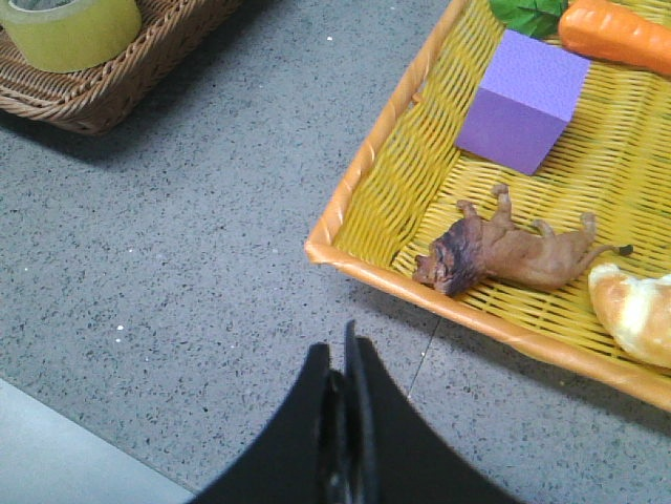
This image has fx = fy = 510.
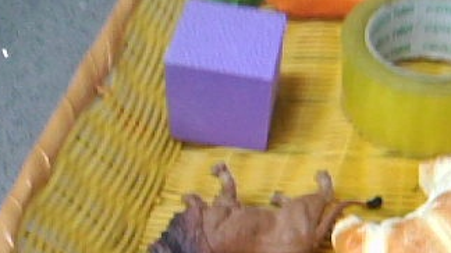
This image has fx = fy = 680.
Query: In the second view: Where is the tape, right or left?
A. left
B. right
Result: B
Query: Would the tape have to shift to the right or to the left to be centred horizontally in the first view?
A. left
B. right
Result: B
